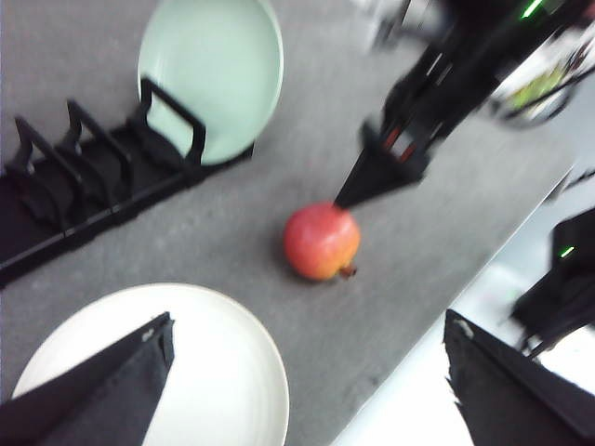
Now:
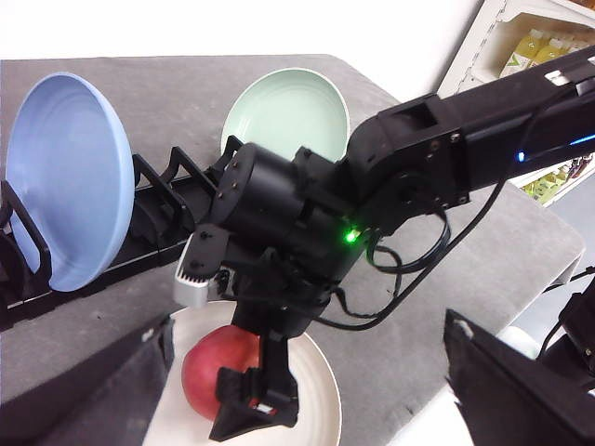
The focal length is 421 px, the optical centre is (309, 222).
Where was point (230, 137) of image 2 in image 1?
[143, 81]
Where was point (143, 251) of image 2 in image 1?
[47, 235]
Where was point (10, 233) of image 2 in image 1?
out of view
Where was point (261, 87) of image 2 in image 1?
[174, 11]
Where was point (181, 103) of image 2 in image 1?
[95, 40]
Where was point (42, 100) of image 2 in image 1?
out of view
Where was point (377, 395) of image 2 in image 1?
[336, 368]
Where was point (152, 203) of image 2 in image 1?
[54, 177]
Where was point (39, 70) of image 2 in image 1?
out of view
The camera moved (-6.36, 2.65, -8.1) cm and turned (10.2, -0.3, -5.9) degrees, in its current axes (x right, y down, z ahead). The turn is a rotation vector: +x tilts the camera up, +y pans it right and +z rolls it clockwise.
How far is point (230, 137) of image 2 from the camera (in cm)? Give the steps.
In image 1: (143, 81)
Lens distortion: small
Without the rotation = (143, 81) rotated by (-10.2, 0.3, 5.9) degrees = (164, 145)
Disparity in x = 164 − 230 = -66 px
Pixels from centre = 164 − 309 = -145 px
Depth = (focal length × move right − pixels from centre × move ahead) / disparity = (421 × (-6.36) − (-145) × (-8.1)) / (-66) = (-2677.56 − 1174.5) / (-66) = -3852.06 / (-66) = 58.4 cm
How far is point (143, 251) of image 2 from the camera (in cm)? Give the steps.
In image 1: (47, 235)
Lens distortion: small
Without the rotation = (47, 235) rotated by (-10.2, 0.3, 5.9) degrees = (42, 283)
Disparity in x = 42 − 143 = -101 px
Pixels from centre = 42 − 309 = -267 px
Depth = (focal length × move right − pixels from centre × move ahead) / disparity = (421 × (-6.36) − (-267) × (-8.1)) / (-101) = (-2677.56 − 2162.7) / (-101) = -4840.26 / (-101) = 47.9 cm
